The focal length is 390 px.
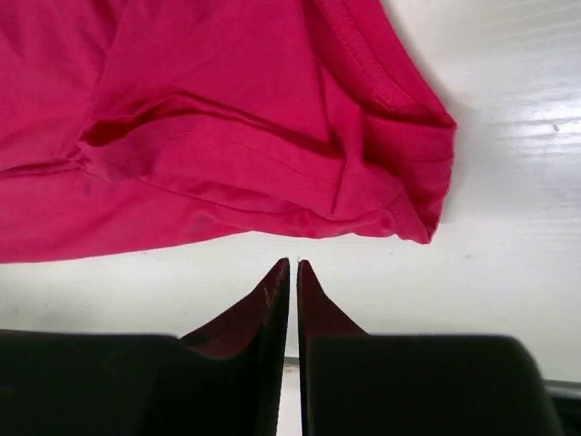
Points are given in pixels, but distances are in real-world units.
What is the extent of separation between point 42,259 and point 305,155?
30.2cm

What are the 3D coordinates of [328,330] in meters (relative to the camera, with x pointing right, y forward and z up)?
(0.008, 0.082, -0.023)

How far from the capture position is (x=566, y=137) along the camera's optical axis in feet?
0.579

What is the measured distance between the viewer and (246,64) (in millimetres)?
200

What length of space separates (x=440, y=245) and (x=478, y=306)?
5.7cm

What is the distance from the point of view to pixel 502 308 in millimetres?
249

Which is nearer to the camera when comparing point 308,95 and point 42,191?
point 308,95

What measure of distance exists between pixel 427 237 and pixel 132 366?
205mm

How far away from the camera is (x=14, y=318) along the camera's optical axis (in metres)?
0.498

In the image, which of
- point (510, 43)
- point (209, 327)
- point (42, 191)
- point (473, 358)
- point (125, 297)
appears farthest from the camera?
point (125, 297)

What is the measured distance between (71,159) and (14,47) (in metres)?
0.072

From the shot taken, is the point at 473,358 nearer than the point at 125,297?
Yes

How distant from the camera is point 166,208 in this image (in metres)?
0.283

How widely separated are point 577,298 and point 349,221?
14.8cm

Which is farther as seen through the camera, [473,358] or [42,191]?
[42,191]

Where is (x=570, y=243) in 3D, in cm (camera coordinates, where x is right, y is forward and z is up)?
(15.4, 20.7, -1.4)

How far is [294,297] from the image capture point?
293 millimetres

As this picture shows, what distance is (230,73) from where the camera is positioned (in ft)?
0.676

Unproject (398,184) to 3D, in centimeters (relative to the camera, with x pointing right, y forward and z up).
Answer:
(5.5, 19.8, 1.7)

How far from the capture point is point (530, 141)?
0.183m

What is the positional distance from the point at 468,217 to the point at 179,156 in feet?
0.577

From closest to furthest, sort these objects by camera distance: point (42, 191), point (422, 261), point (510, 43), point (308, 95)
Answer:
point (510, 43), point (308, 95), point (422, 261), point (42, 191)

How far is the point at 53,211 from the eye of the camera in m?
0.329
